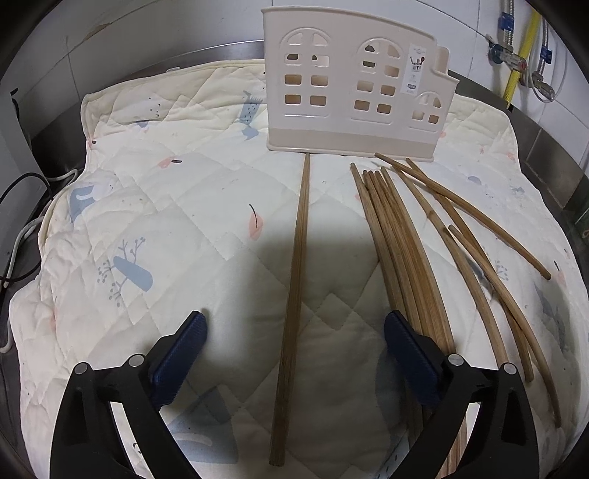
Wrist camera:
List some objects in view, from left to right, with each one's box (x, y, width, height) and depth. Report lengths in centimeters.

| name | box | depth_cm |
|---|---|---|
| wooden chopstick | [269, 153, 41, 313] | 9.5 |
| wooden chopstick | [350, 163, 56, 154] | 11.9 |

